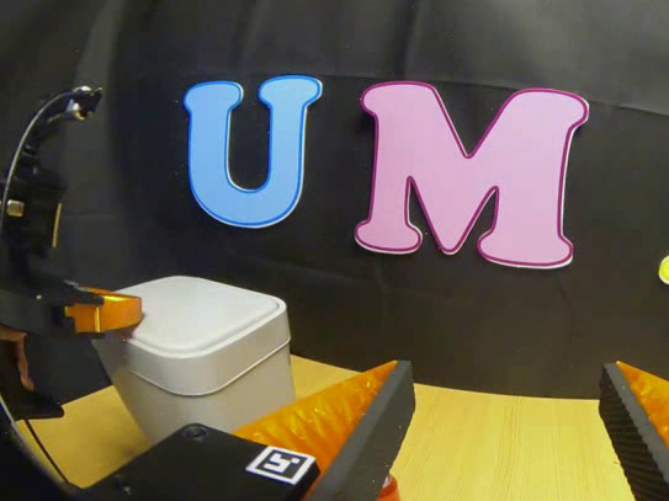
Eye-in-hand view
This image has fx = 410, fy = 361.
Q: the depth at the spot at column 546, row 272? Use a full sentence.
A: The camera sees the spot at column 546, row 272 at a depth of 53.7 centimetres.
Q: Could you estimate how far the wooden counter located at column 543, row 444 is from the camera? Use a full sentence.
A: The wooden counter located at column 543, row 444 is at a depth of 49.9 centimetres.
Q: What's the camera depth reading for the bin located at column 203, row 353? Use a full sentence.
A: The camera sees the bin located at column 203, row 353 at a depth of 34.0 centimetres.
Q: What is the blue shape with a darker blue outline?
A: It is a cut-out of the letter U.
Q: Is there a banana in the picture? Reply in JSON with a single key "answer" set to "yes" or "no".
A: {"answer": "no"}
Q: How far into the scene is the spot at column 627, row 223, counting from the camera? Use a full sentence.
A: From the lens, the spot at column 627, row 223 is about 45.9 centimetres away.
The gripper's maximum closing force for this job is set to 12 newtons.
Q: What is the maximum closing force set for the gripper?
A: The maximum closing force is 12 newtons.
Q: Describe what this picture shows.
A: A camera view past black and orange gripper fingers shows a lidded container on a light wooden table, with large colourful letters on a black cloth backdrop.
